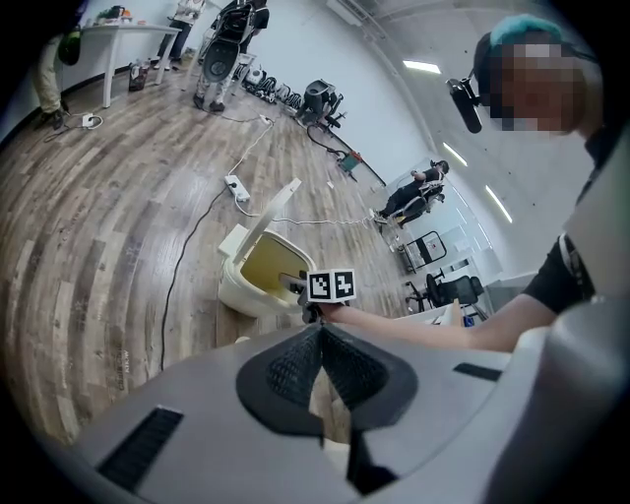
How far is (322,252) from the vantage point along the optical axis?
123.9 centimetres

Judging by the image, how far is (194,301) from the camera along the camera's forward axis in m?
0.523

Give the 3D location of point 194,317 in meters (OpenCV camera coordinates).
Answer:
(-0.521, 0.287, 0.496)

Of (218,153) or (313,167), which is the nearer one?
(218,153)

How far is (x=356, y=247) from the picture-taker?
1.677 metres

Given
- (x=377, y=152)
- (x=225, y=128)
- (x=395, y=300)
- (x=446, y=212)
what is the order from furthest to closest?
(x=377, y=152) → (x=446, y=212) → (x=395, y=300) → (x=225, y=128)

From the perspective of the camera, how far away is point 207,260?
63.6cm

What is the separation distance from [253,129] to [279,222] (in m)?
1.393

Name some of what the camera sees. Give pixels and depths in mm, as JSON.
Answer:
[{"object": "bin", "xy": [258, 272], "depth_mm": 577}, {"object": "power strip", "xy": [236, 188], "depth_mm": 890}]

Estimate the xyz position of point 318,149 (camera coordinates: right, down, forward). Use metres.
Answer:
(0.023, -1.927, 2.522)

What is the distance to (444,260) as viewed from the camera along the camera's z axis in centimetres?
402.6

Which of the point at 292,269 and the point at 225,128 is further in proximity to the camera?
the point at 225,128

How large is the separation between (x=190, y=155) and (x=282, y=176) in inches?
32.06

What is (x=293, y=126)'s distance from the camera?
92.27 inches

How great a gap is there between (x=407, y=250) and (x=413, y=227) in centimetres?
300.9

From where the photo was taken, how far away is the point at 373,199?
3.361m

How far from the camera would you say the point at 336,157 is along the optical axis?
3059 millimetres

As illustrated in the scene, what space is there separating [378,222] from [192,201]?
2775 mm
